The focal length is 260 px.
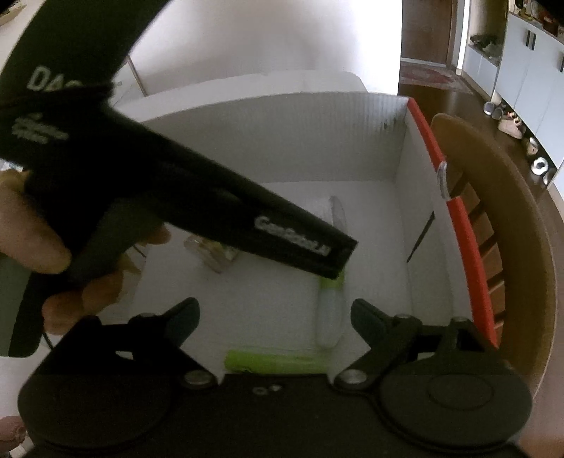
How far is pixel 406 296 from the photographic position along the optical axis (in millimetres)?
195

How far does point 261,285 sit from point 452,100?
2.345 m

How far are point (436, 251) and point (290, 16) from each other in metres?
1.117

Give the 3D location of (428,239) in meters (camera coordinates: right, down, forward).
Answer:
(0.103, -0.001, 0.157)

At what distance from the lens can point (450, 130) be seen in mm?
291

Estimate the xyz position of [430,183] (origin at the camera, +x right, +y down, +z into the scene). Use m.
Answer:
(0.102, -0.038, 0.151)

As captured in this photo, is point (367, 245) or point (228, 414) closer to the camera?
point (228, 414)

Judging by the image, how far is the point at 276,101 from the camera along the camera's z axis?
20.4cm

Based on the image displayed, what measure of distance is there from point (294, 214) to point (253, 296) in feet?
0.473

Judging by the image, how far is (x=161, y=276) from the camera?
24.7cm

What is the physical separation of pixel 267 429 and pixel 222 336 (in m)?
0.177

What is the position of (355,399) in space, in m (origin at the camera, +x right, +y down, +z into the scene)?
(0.017, 0.034, 0.047)

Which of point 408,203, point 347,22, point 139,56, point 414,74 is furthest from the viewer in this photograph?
point 414,74

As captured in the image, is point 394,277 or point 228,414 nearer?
point 228,414

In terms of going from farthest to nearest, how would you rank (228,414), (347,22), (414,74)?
(414,74)
(347,22)
(228,414)

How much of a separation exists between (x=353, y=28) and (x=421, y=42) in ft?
6.002

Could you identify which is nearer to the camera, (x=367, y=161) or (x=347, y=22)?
(x=367, y=161)

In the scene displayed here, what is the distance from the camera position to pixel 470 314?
94mm

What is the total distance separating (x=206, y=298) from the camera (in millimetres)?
226

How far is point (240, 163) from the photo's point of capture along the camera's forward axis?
10.54 inches

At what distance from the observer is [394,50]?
834 mm

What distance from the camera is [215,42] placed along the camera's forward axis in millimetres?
894

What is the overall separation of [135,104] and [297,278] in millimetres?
607
